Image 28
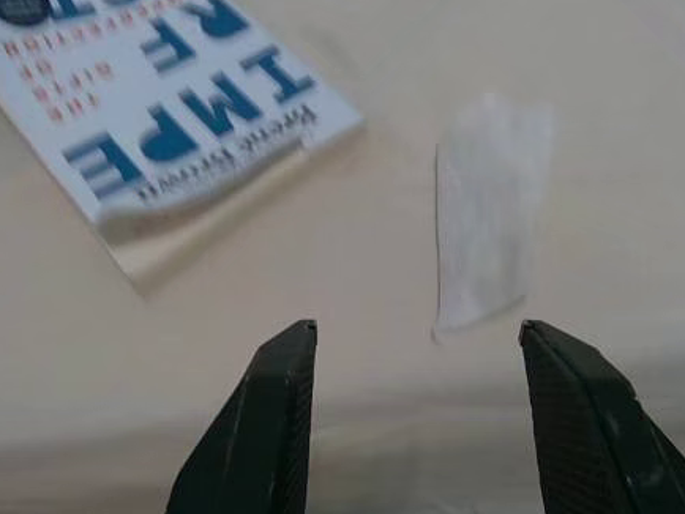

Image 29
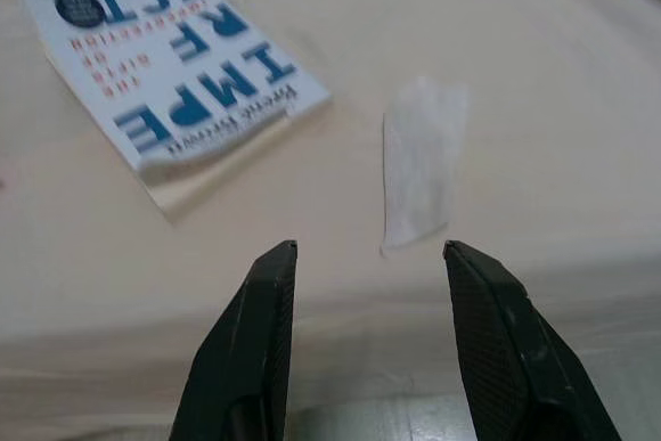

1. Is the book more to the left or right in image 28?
left
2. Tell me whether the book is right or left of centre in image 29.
left
